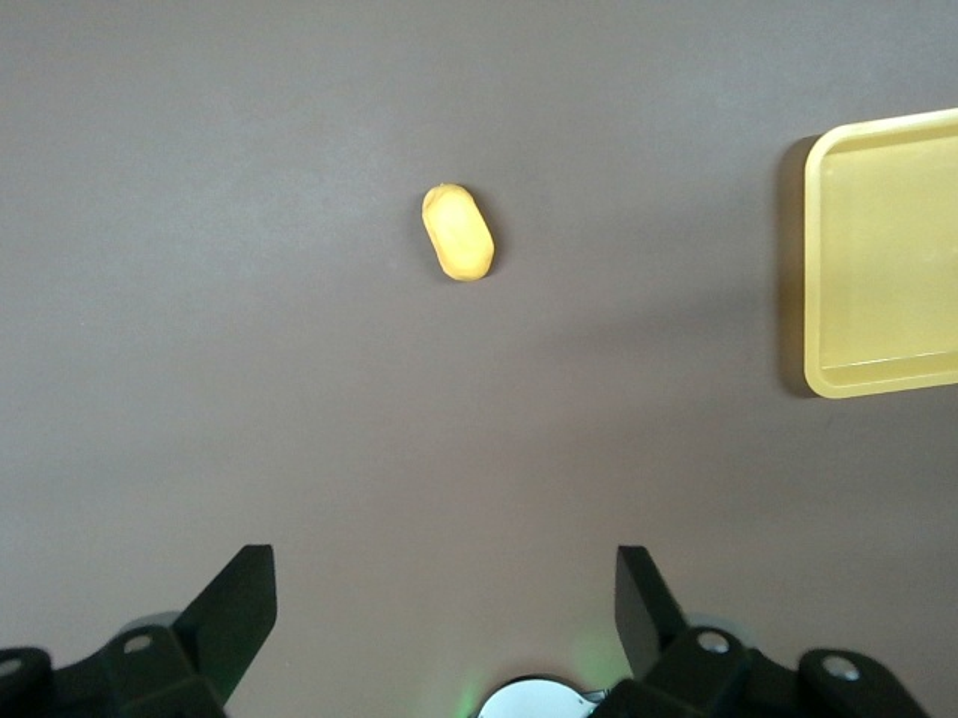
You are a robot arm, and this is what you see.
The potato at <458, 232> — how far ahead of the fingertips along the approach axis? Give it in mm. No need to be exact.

The potato at <458, 232> is 378 millimetres ahead.

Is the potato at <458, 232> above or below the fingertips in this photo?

In the photo, the potato at <458, 232> is above the fingertips.

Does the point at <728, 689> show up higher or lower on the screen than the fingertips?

The point at <728, 689> is lower in the picture.

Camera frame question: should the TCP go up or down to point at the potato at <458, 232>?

Direction: up.

